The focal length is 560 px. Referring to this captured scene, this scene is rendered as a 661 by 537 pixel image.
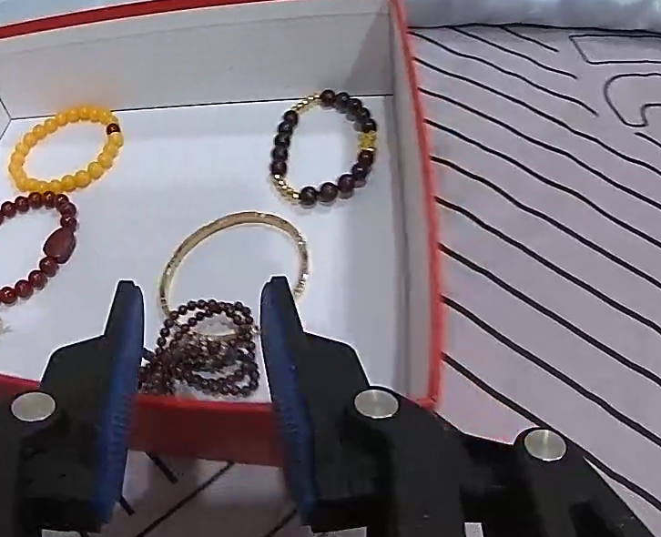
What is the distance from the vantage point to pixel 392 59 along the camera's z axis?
9.73 inches

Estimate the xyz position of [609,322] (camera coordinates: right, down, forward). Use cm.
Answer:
(10.7, 2.4, 19.6)

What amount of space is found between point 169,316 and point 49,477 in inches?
5.73

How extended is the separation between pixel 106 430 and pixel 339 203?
17.2cm

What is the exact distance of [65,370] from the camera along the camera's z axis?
86 mm

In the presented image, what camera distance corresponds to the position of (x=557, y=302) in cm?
20.3

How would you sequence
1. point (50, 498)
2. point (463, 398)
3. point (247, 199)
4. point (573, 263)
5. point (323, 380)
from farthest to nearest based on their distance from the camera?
1. point (247, 199)
2. point (573, 263)
3. point (463, 398)
4. point (323, 380)
5. point (50, 498)

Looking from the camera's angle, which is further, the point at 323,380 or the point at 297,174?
the point at 297,174

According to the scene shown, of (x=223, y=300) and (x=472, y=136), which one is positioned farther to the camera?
(x=472, y=136)

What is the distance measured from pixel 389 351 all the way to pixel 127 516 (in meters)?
0.106

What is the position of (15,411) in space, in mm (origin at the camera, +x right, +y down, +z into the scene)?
(-44, 23, 72)

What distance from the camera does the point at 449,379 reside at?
192 mm

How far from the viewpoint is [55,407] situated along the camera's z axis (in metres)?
0.074

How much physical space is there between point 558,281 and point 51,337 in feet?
0.658

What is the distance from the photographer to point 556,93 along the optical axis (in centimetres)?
26.2

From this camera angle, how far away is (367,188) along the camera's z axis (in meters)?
0.240

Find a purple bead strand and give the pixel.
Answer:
(207, 350)

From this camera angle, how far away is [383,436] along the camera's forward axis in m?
0.078
